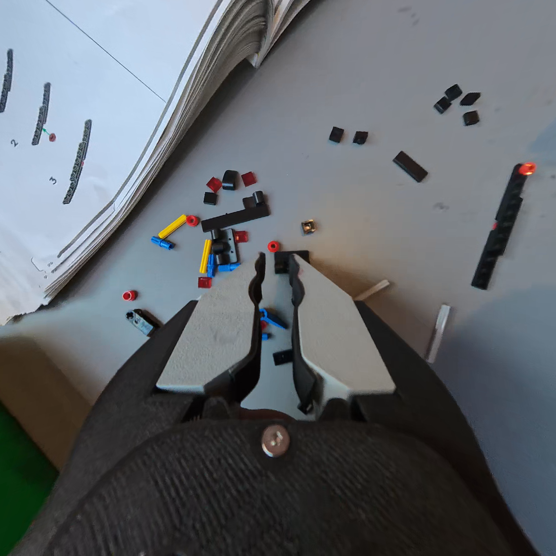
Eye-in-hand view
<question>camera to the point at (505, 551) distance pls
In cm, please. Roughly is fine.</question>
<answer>About 4 cm from the camera.</answer>
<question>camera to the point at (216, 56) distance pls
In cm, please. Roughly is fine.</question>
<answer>About 13 cm from the camera.</answer>
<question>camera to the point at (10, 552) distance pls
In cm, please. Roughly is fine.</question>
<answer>About 12 cm from the camera.</answer>
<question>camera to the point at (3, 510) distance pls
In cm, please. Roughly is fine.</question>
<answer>About 13 cm from the camera.</answer>
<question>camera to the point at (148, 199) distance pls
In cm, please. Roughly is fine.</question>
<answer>About 17 cm from the camera.</answer>
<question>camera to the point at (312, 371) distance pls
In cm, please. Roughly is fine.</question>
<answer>About 7 cm from the camera.</answer>
